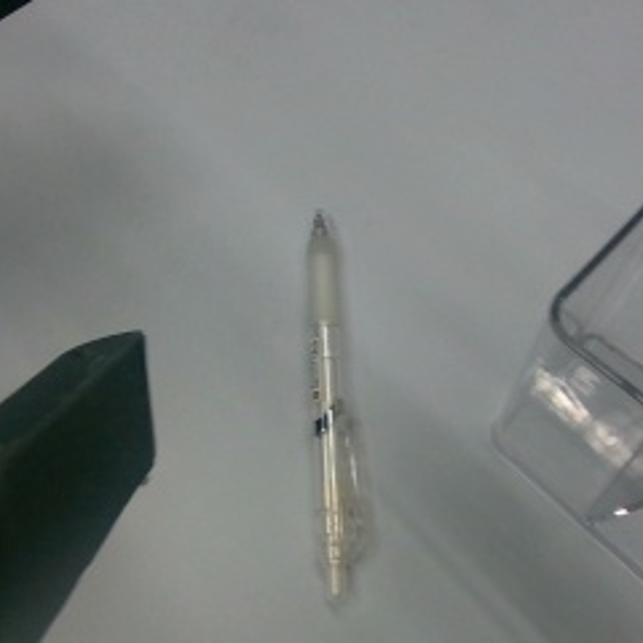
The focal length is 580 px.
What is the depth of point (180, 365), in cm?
22.7
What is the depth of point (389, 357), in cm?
21.9
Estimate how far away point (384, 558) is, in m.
0.192
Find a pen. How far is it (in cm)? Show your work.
Location: (328, 408)
Edges: (322, 215), (343, 595)
Size in pixels = √((343 - 322)² + (595 - 215)²) = 381 px
Physical size ≈ 14.6 cm
Depth = focal length · physical size / size in pixels = 580 · 14.6 / 381 = 22.2 cm
